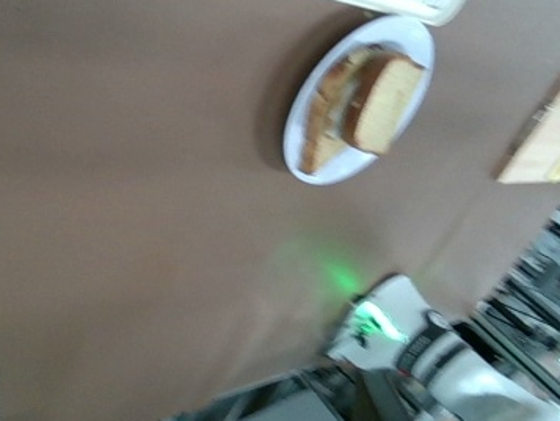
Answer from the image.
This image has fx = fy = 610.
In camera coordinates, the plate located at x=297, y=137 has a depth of 66.9cm.
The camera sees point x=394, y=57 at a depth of 61.4cm.
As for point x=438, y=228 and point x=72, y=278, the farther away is point x=438, y=228.
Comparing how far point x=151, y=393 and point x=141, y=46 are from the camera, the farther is point x=151, y=393.
